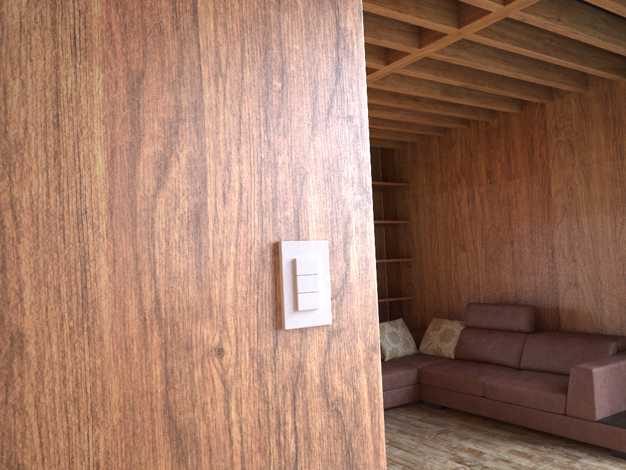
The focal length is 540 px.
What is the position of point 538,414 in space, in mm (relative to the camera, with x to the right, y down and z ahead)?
(1350, 1096, 3380)

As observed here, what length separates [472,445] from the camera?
330cm

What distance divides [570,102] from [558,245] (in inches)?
42.1

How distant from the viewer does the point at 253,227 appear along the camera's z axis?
753 mm

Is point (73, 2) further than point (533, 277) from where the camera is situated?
No

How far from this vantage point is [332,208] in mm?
830

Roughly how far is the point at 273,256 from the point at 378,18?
241 centimetres

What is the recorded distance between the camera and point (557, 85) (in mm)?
3735

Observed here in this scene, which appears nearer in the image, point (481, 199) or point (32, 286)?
point (32, 286)

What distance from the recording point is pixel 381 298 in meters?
5.34

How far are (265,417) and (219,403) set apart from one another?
73mm

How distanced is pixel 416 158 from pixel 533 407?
2747 millimetres

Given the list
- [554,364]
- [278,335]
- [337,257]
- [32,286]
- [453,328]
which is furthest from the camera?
[453,328]

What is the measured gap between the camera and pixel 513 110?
170 inches

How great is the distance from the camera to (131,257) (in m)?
0.66

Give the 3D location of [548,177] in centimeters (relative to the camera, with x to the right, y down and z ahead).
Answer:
(174, -47, 418)

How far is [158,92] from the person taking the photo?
27.2 inches

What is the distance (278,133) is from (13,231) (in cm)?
37

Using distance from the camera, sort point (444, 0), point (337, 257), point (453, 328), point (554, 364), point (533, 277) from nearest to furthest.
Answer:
point (337, 257), point (444, 0), point (554, 364), point (533, 277), point (453, 328)

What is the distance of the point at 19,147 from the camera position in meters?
0.60

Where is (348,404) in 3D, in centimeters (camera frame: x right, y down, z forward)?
(4, 25, 82)

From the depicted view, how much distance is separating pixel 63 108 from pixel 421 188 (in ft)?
16.0

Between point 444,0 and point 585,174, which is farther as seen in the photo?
point 585,174
